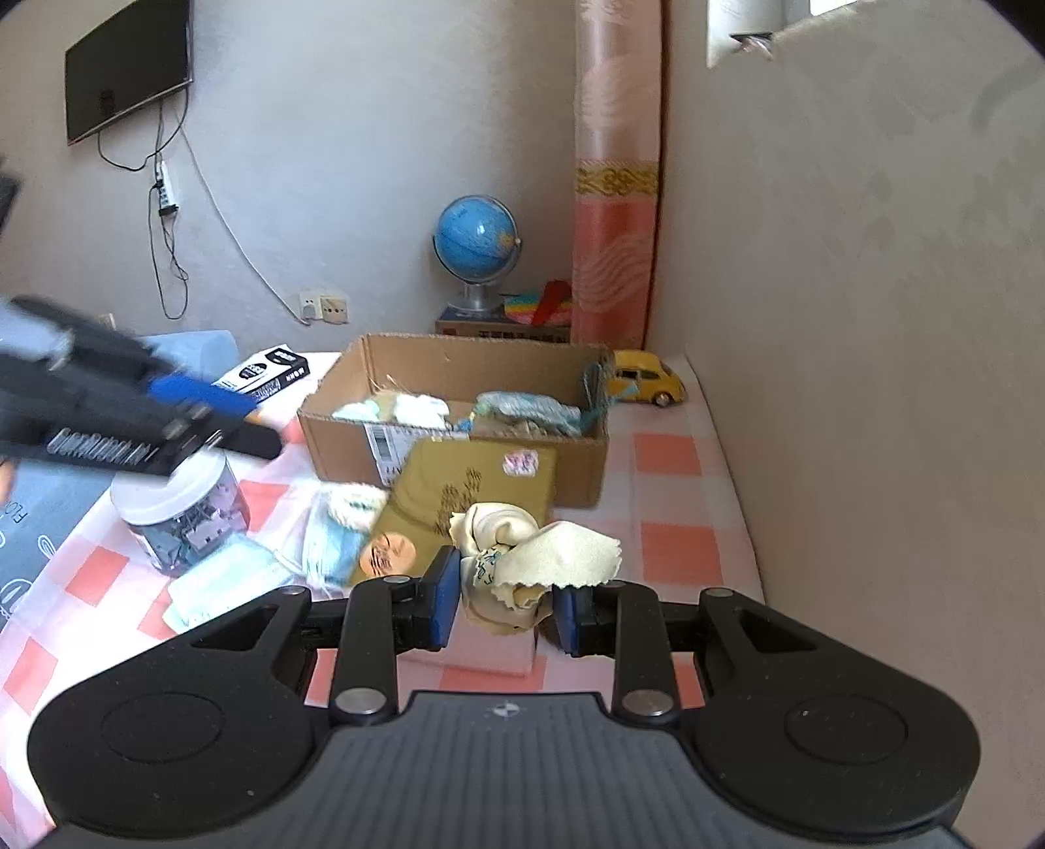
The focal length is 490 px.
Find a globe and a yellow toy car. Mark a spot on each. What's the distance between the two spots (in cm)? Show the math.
Globe: pixel (477, 243), depth ≈ 103.6 cm
Yellow toy car: pixel (658, 384), depth ≈ 45.6 cm
Difference across the image ≈ 45.4 cm
Depth difference = 103.6 - 45.6 = 58.0 cm
Straight-line distance = √(difference across the image² + depth difference²) = √(45.4² + 58.0²) = 73.7 cm
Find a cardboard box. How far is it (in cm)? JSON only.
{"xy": [455, 369], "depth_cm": 44.1}
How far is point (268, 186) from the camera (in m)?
1.169
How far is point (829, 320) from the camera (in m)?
0.225
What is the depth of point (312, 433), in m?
0.344
